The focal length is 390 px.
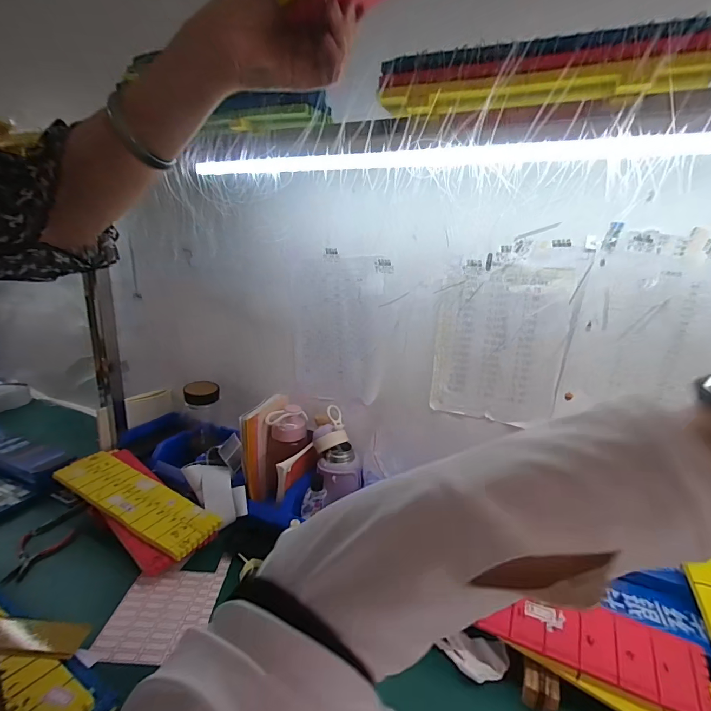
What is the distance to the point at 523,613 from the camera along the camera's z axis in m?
0.53

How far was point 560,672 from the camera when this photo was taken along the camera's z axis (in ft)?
1.59

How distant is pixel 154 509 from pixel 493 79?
0.84 meters

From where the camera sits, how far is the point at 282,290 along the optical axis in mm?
801

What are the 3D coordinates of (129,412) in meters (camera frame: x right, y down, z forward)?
(-0.545, 0.138, 0.944)

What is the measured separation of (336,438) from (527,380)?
1.210 ft

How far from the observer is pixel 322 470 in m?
0.76

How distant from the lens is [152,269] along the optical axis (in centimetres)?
105.1

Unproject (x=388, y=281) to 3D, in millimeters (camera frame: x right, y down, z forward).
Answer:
(63, -139, 736)

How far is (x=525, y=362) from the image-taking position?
666mm

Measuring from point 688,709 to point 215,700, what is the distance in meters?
0.60

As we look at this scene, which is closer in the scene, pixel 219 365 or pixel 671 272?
pixel 671 272

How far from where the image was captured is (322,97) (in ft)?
1.90

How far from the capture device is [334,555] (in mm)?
165

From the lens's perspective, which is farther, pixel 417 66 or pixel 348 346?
pixel 348 346

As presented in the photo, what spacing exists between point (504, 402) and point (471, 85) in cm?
47.9

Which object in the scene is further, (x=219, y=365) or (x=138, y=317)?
(x=138, y=317)

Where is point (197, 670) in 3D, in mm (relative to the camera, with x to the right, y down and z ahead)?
(-56, 112, 139)

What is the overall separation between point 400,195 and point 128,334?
79.1 centimetres

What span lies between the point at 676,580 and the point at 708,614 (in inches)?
2.65

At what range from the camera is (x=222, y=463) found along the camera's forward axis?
2.587ft

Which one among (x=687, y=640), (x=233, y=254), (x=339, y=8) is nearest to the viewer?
(x=339, y=8)

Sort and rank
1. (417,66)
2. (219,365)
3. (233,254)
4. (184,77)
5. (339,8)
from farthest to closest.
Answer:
(219,365)
(233,254)
(417,66)
(184,77)
(339,8)
